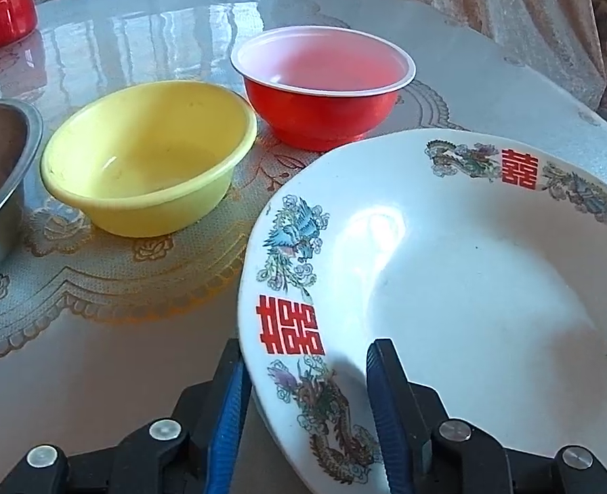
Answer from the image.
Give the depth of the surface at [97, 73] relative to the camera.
about 13.4 in

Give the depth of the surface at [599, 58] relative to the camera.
about 41.8 in

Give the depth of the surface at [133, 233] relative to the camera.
about 7.6 in

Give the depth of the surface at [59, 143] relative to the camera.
about 7.6 in

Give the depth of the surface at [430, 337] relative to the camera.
about 6.1 in

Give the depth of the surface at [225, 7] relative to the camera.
about 18.8 in

